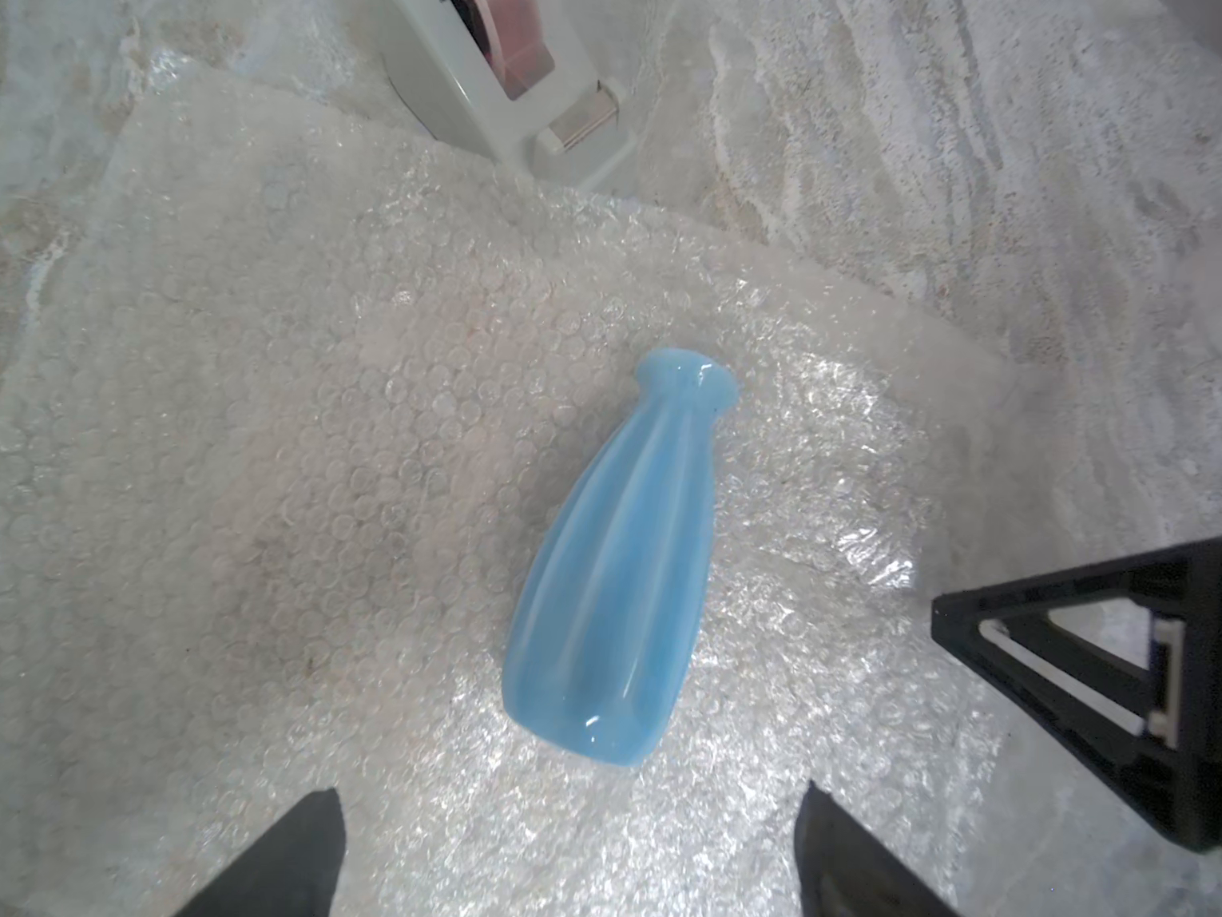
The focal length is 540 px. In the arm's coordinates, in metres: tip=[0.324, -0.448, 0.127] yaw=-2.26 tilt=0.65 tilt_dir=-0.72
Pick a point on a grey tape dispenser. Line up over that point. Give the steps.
Grey tape dispenser: at (505, 82)
Where the gripper would land: (572, 719)
Offset right in the picture ≈ -0.025 m
Offset up in the picture ≈ 0.201 m
Picture right, in the arm's axes = (cos(yaw), sin(yaw)) = (cos(-2.26), sin(-2.26)) = (-0.636, -0.772)
Picture up, in the arm's axes = (-sin(yaw), cos(yaw)) = (0.772, -0.636)
Move = offset right × picture right + offset up × picture up = -0.025 × (-0.636, -0.772) + 0.201 × (0.772, -0.636) = (0.171, -0.109) m
New position = tip + move = (0.324, -0.448) + (0.171, -0.109) = (0.495, -0.557) m
Length of the move = √(0.171² + (-0.109)²) = 0.203 m
Lined up already (within 0.02 m)? 0.203 ≥ 0.02, so no
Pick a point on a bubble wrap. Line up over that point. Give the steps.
Bubble wrap: at (241, 498)
Where the gripper would land: (572, 719)
Offset right in the picture ≈ -0.126 m
Offset up in the picture ≈ 0.067 m
Picture right, in the arm's axes = (cos(yaw), sin(yaw)) = (cos(-2.26), sin(-2.26)) = (-0.636, -0.772)
Picture up, in the arm's axes = (-sin(yaw), cos(yaw)) = (0.772, -0.636)
Move = offset right × picture right + offset up × picture up = -0.126 × (-0.636, -0.772) + 0.067 × (0.772, -0.636) = (0.132, 0.055) m
New position = tip + move = (0.324, -0.448) + (0.132, 0.055) = (0.456, -0.393) m
Length of the move = √(0.132² + 0.055²) = 0.143 m
Lined up already (within 0.02 m)? 0.143 ≥ 0.02, so no
